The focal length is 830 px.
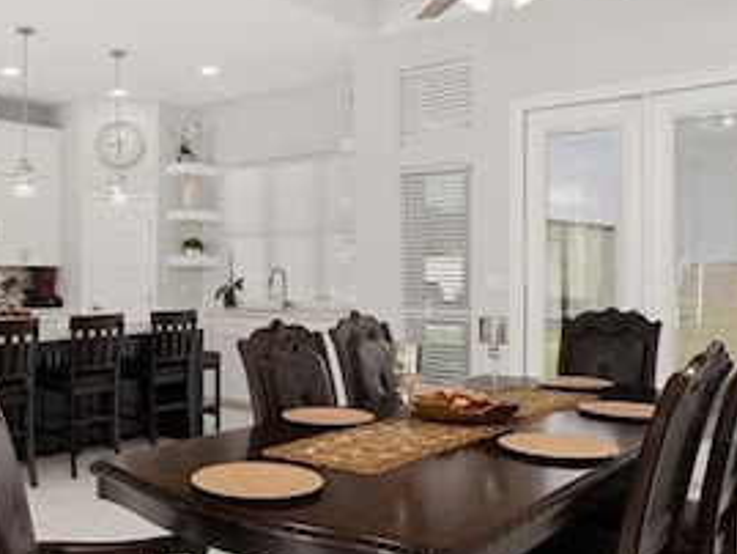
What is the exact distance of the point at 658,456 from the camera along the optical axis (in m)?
2.18

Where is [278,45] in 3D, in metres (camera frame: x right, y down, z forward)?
(-0.69, -1.70, 6.09)

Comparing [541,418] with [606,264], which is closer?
[541,418]

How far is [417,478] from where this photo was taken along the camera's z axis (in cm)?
209

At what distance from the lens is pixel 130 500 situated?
193cm

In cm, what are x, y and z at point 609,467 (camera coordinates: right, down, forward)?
(60, 49, 231)

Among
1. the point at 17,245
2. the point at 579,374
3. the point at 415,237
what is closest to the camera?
the point at 579,374

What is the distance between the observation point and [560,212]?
217 inches

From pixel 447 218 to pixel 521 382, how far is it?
2.23m

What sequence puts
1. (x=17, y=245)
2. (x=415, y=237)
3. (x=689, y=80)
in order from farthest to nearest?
(x=17, y=245) > (x=415, y=237) > (x=689, y=80)

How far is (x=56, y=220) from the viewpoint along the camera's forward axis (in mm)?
7668

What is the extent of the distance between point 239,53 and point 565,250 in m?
2.75

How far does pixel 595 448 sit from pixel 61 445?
3786mm

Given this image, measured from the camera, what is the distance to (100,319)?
4.80 metres

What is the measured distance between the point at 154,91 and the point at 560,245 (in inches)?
153

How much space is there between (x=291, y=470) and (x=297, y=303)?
19.1 ft

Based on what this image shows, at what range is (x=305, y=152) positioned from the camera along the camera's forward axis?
7.61 meters

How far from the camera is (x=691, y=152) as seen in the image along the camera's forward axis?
5140 millimetres

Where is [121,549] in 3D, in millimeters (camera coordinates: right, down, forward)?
(-547, 604, 1765)

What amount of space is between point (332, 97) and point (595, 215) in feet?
9.61

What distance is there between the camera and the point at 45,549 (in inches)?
66.2

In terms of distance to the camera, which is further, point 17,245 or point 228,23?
point 17,245

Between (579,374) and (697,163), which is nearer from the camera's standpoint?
(579,374)
